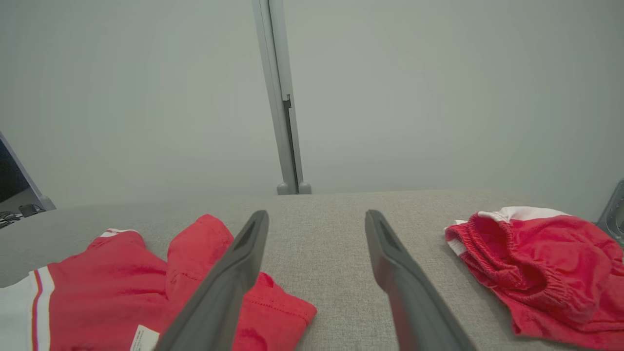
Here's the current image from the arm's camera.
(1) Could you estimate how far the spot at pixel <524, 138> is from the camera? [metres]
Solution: It's 0.635 metres away.
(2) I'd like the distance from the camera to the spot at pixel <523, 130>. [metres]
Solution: Roughly 0.627 metres from the viewpoint.
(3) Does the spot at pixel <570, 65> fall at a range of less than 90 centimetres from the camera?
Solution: yes
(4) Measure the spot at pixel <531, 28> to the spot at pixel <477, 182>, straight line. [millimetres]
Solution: Around 391 millimetres.
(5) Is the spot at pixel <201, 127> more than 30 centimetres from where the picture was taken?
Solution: yes
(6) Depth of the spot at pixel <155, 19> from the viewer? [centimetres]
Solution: 60.5 centimetres or so.
